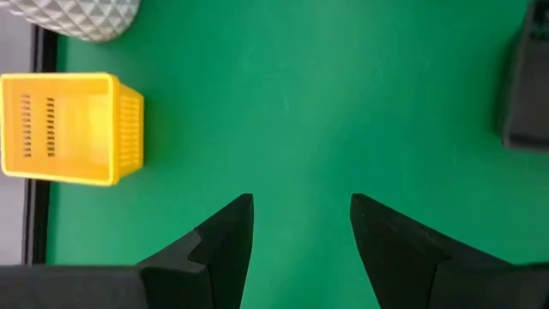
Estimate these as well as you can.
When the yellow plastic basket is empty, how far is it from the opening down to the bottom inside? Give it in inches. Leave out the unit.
2.3
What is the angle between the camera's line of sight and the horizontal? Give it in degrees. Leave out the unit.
75
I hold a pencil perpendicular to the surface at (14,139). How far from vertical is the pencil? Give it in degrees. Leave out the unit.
86
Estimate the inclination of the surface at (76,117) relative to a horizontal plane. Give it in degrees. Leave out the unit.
6
